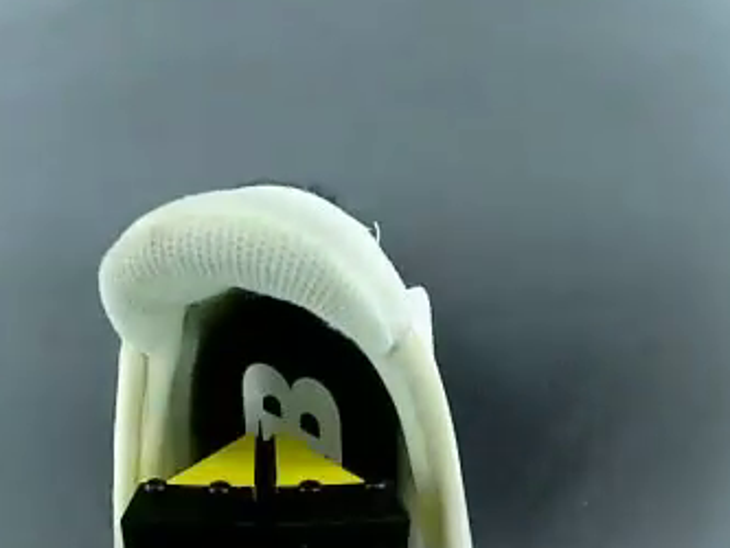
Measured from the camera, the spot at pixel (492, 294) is 179 mm away.
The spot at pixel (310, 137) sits 189 mm from the camera.
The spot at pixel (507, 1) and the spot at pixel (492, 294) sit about 158 mm from each other.
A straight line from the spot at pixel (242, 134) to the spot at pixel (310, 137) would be 30 mm long.
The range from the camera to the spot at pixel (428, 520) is 92 mm.
